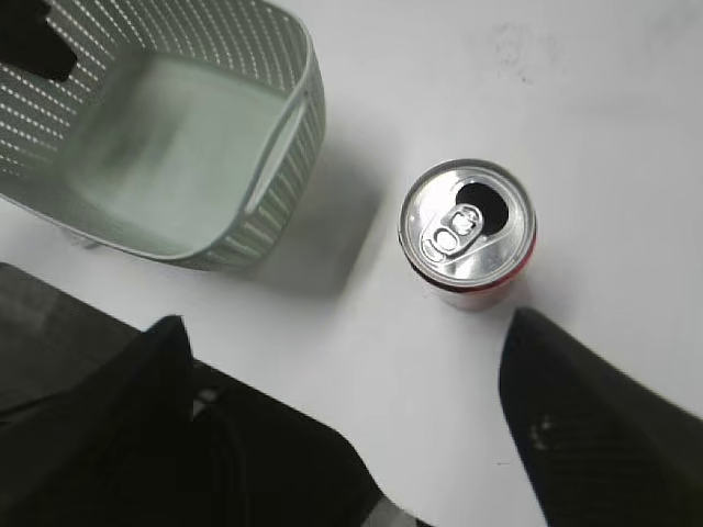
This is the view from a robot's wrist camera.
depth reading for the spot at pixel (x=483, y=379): 327 mm
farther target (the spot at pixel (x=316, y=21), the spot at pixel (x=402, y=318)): the spot at pixel (x=316, y=21)
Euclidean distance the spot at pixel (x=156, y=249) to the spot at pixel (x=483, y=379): 221 mm
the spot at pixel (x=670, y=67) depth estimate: 335 mm
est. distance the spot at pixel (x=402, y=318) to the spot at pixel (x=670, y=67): 227 mm
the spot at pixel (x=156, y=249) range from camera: 347 mm
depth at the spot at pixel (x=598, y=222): 327 mm
